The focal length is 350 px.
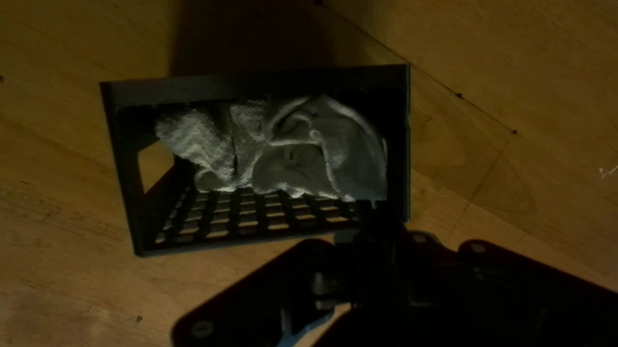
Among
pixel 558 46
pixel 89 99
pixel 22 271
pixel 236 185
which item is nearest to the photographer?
pixel 236 185

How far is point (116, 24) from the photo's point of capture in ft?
0.83

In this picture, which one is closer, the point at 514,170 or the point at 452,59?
the point at 452,59

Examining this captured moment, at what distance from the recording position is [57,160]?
0.27 metres

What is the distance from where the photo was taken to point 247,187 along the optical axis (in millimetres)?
237

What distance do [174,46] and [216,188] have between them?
0.382 feet

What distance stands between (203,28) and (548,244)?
386 mm

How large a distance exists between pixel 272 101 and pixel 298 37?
99mm

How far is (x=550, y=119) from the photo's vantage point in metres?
0.33

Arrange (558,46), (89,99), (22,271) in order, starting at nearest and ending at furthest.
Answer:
(89,99), (22,271), (558,46)

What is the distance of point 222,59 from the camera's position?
27.2cm

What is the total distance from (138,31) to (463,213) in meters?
0.32

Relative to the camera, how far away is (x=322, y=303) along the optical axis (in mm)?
122

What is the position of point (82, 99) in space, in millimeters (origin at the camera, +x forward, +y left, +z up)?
(262, 169, 56)

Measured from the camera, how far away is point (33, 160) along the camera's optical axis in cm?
26.6

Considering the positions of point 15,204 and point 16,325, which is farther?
point 16,325

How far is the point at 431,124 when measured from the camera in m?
0.31

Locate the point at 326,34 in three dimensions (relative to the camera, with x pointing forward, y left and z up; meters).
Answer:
(0.280, -0.012, 0.112)

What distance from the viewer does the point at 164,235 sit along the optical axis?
0.17 metres

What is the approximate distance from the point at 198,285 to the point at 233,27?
217 millimetres

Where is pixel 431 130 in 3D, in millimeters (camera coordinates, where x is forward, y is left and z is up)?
(315, -108, 40)

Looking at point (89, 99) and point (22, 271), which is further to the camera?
point (22, 271)

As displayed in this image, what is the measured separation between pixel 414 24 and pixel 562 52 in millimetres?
143
